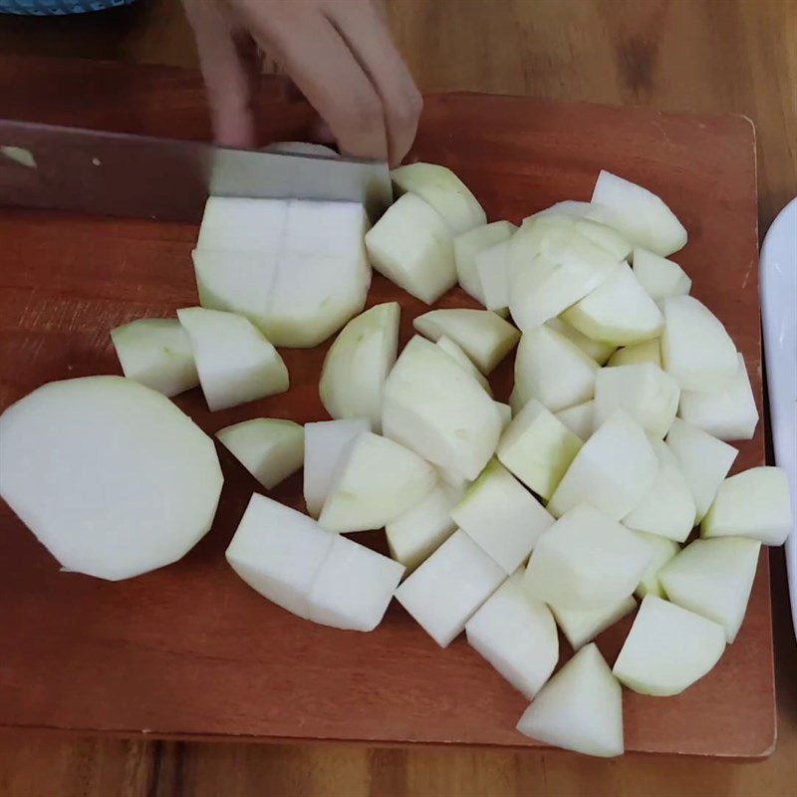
[INFO] the white kohlrabi cube at <439, 410> grip opening: 3.3 cm
[INFO] the white kohlrabi cube at <439, 410> longest visible dimension: 4.7 cm
[INFO] range to the white kohlrabi cube at <439, 410>: 43.3 cm
